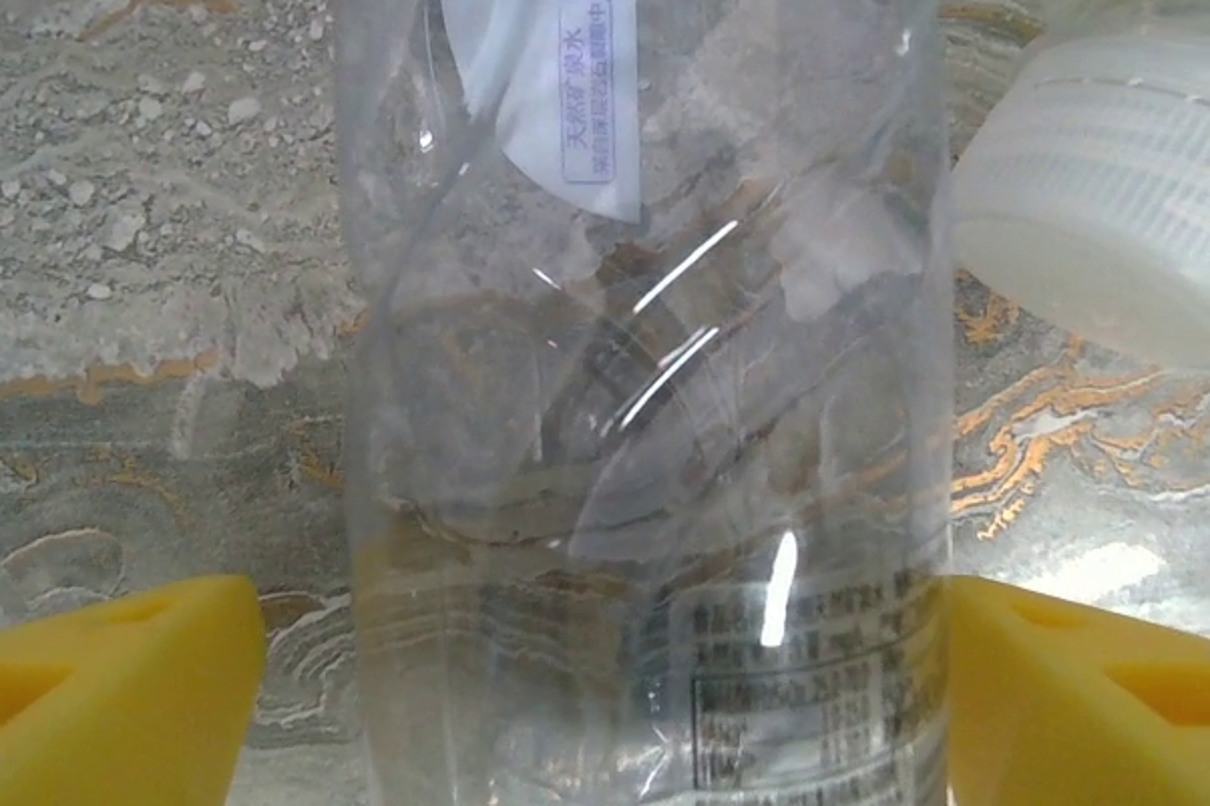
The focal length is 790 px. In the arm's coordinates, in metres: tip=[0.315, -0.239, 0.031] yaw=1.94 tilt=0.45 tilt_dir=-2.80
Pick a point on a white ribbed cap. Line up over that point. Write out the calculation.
White ribbed cap: pixel (1100, 222)
Spot straight below the gripper: (587, 603)
Gap right in the image ≈ 0.043 m
Gap up in the image ≈ 0.044 m
Image right, in the arm's axes = (cos(yaw), sin(yaw)) = (cos(1.94), sin(1.94)) = (-0.361, 0.933)
Image up, in the arm's axes = (-sin(yaw), cos(yaw)) = (-0.933, -0.361)
Move = gap right * image right + gap up * image up = 0.043 * (-0.361, 0.933) + 0.044 * (-0.933, -0.361) = (-0.057, 0.024) m
New position = tip + move = (0.315, -0.239) + (-0.057, 0.024) = (0.258, -0.215) m
Distance to move = sqrt((-0.057)^2 + 0.024^2) = 0.062 m
Already lined up (within 0.02 m)? 0.062 >= 0.02, so no
